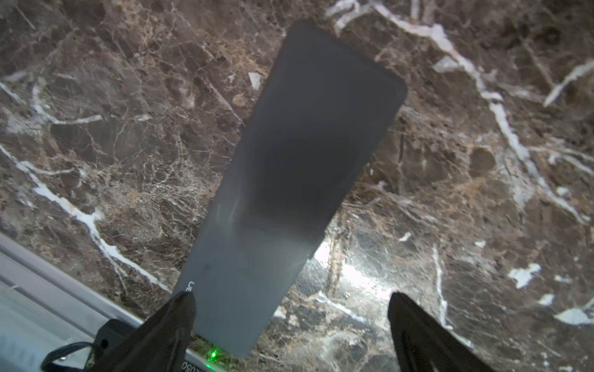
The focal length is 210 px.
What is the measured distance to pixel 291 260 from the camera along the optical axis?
126mm

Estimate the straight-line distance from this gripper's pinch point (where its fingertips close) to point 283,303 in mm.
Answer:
79

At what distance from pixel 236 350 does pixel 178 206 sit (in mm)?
104

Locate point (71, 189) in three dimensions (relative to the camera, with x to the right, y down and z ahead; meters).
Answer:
(-0.175, 0.003, 0.166)

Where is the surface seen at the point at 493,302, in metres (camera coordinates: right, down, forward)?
(0.142, 0.076, 0.146)

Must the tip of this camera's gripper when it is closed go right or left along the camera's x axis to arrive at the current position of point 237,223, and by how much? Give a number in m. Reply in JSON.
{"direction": "left", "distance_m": 0.032}

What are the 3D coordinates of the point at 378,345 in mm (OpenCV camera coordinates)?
(69, 117, 163)

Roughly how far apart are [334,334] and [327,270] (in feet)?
0.175

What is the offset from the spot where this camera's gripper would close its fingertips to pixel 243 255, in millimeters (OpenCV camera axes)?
(-29, -10, 32)

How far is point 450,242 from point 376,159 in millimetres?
74

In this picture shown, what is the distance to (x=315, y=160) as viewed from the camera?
0.371 feet

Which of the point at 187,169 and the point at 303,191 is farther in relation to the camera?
the point at 187,169

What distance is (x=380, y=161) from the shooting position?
0.444ft

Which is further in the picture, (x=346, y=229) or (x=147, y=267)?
(x=147, y=267)

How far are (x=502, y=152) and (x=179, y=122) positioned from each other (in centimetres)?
20.8

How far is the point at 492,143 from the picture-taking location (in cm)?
12.6

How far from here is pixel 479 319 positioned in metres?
0.149

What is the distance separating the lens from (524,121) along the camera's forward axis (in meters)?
0.122

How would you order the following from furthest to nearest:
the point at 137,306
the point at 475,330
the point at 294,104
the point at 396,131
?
1. the point at 137,306
2. the point at 475,330
3. the point at 396,131
4. the point at 294,104

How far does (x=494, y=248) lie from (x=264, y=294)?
0.155m

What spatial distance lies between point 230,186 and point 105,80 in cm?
12.1

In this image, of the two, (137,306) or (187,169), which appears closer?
(187,169)

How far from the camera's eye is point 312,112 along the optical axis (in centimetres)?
10.8

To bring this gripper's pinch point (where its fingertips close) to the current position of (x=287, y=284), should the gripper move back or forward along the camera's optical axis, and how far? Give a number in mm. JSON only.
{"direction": "forward", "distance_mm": 34}

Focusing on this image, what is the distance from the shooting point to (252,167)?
0.116m

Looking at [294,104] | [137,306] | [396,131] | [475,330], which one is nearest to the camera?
[294,104]

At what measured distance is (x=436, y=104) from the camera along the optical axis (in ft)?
0.412
